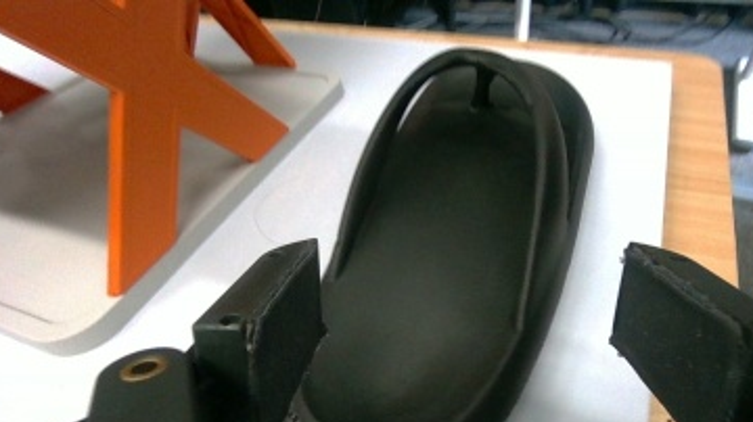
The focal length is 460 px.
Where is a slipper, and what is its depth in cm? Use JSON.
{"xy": [444, 278], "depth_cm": 19.3}
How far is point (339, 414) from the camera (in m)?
0.154
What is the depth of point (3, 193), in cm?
28.2
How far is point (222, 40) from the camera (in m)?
0.445
